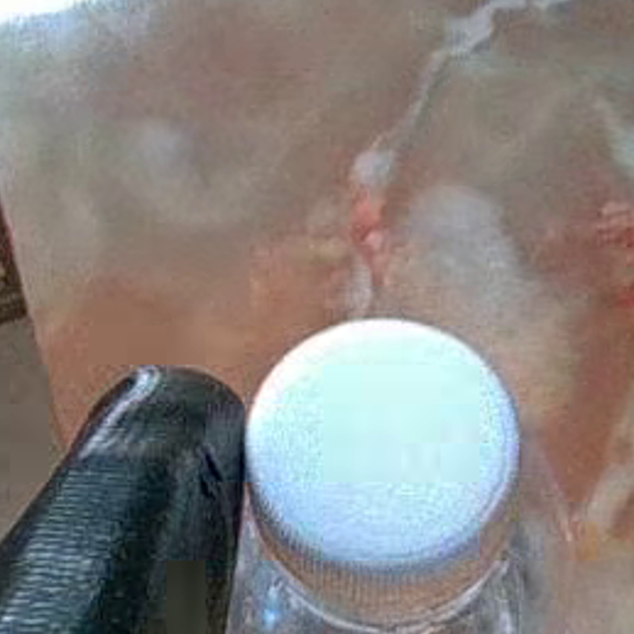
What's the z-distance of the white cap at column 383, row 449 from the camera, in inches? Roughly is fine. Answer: Approximately 4 in.
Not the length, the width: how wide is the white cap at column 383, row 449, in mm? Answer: Approximately 26 mm.
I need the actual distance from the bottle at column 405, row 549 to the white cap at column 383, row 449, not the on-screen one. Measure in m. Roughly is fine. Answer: Approximately 0.01 m.
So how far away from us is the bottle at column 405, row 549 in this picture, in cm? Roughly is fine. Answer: Approximately 9 cm.
